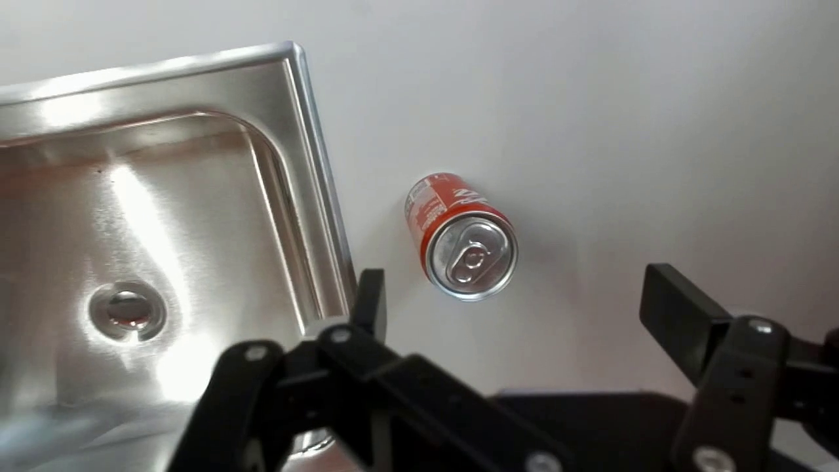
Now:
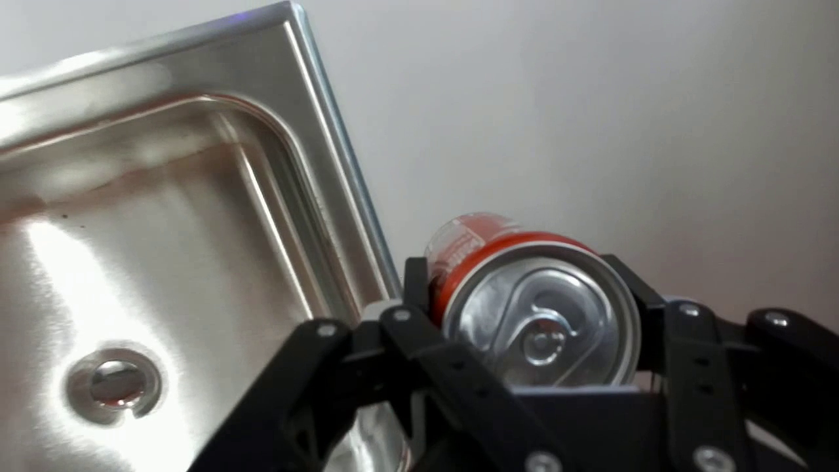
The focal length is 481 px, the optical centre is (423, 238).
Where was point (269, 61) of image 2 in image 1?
[265, 91]
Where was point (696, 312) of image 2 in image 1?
on the gripper
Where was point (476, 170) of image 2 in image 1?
hidden
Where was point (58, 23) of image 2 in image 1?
[97, 40]
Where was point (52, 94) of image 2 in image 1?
[87, 99]
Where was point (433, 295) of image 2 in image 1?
moved
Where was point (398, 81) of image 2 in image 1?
[378, 117]
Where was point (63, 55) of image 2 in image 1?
[98, 66]
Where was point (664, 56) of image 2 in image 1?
[635, 122]
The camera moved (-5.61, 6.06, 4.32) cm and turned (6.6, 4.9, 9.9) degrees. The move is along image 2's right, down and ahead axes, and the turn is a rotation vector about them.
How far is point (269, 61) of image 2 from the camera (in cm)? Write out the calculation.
Match in image 1: (265, 91)
Lens distortion: small
Corrected for the turn = (265, 91) rotated by (-6.6, -4.9, -9.9) degrees = (204, 178)
Parallax in y = 178 - 61 = 117 px
Pixels from centre = 178 - 238 = -60 px
Depth = (focal length · move down - pixels from centre · move ahead) / parallax = (481 · 6.06 - (-60) · 4.32) / 117 = (2914.86 - (-259.2)) / 117 = 3174.06 / 117 = 27.1 cm
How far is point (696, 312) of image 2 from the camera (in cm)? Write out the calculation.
Match in image 1: it moves with the camera, so can't triangulate
Depth by eye ≈ 12.2 cm
